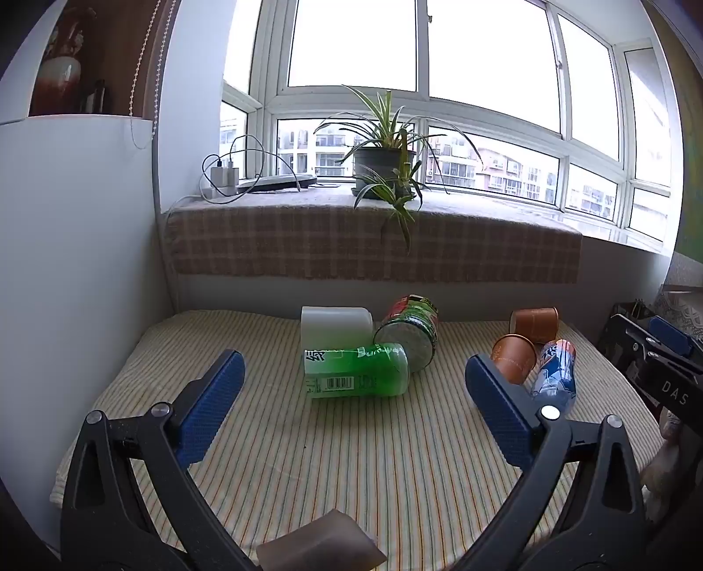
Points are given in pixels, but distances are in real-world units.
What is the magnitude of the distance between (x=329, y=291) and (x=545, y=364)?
0.380 m

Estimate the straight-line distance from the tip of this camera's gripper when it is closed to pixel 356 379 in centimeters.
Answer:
16.7

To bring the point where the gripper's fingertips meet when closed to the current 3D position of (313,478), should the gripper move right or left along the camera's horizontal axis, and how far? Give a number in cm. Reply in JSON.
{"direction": "left", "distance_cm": 3.7}

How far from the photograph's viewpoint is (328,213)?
1.458 ft

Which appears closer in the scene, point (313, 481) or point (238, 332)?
point (313, 481)

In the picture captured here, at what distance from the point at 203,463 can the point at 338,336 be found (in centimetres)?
22.7

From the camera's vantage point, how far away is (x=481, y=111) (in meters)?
0.986

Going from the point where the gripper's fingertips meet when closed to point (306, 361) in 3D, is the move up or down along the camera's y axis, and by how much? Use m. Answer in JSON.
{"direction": "down", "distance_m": 0.056}

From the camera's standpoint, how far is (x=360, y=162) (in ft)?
1.822

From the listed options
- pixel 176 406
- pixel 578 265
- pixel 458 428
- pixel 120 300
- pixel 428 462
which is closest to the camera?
pixel 176 406

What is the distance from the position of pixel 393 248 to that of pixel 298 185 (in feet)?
1.152

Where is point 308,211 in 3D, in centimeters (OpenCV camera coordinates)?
(-7.4, -11.4, 44.2)

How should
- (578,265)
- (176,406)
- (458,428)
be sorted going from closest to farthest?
1. (176,406)
2. (458,428)
3. (578,265)

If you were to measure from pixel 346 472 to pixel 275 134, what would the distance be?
120.2cm

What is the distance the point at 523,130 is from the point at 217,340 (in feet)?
4.889

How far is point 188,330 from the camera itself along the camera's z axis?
1.306 feet

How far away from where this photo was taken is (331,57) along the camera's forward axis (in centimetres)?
90.4

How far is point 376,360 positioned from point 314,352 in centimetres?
7.0

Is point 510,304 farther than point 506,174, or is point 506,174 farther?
point 506,174

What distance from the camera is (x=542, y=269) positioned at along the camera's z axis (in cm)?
48.7

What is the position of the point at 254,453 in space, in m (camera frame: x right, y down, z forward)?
(-0.100, 0.176, 0.220)

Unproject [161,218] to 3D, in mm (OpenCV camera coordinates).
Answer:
(-380, -119, 432)

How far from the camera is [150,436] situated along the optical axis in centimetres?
5.0

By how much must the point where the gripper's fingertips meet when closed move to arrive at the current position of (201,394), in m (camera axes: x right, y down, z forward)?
(-0.050, 0.003, -0.057)

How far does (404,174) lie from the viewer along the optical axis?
0.417 metres

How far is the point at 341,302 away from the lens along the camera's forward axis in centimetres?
50.5

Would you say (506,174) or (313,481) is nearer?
(313,481)
